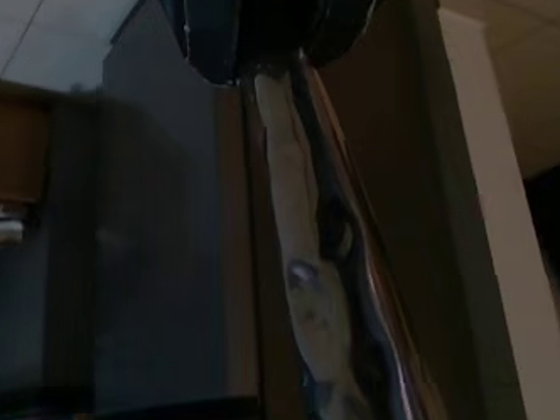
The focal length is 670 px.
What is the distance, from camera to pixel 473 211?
45.14 inches

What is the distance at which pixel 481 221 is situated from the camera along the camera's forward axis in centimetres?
113.7

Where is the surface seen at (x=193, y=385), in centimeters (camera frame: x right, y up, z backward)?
(-12.3, -24.1, -93.3)

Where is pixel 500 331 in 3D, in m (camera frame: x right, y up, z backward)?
(0.334, -0.186, -1.095)

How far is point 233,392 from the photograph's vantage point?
0.874 m

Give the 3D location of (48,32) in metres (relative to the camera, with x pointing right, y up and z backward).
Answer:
(-0.422, 0.320, -1.151)

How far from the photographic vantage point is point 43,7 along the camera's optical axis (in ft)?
3.548

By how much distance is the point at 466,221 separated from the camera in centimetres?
115.2

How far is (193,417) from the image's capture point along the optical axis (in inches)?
35.97

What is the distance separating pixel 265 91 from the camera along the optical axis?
90 mm

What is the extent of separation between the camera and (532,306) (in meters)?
1.144

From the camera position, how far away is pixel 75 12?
110.8 cm
